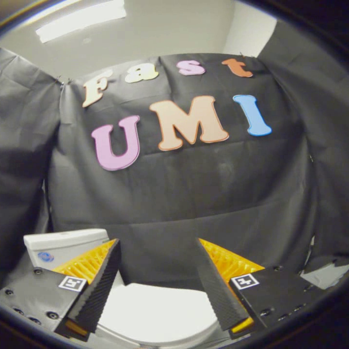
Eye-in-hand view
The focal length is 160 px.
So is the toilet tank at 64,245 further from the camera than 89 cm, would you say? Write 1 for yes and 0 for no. 0
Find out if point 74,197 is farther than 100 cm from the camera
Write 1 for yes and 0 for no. 0
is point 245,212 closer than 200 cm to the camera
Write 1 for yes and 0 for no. 1
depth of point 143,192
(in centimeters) I'd estimate 74.9 cm.
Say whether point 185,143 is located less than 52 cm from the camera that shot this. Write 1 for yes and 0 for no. 0
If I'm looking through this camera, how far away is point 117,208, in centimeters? The depth is 73.8 cm.
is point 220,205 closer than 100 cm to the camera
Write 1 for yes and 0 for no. 1
